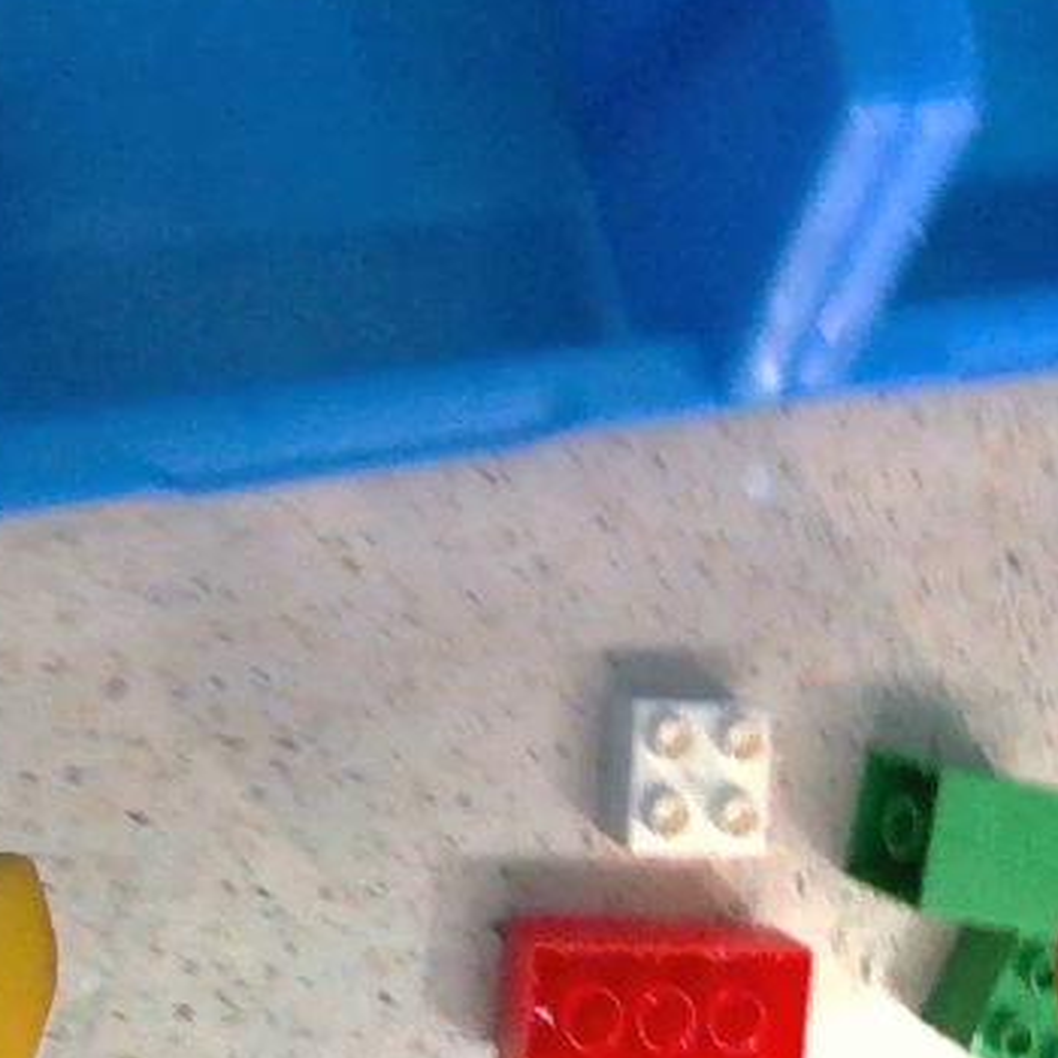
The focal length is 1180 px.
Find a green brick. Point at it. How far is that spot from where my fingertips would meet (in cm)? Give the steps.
Where the fingertips would meet: at (550, 923), depth ≈ 9.3 cm
Green brick: at (974, 847), depth ≈ 25.3 cm
Ahead = object depth - fingertip depth = 25.3 - 9.3 = 16.0 cm
Right of the fingertips ≈ 9.4 cm
Down from the fingertips ≈ 4.3 cm
Total distance = sqrt(ahead^2 + right^2 + down^2) = sqrt(16.0^2 + 9.4^2 + 4.3^2) = 19.0 cm
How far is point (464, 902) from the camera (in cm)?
25.5
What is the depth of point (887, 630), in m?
0.29
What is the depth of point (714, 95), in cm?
20.3
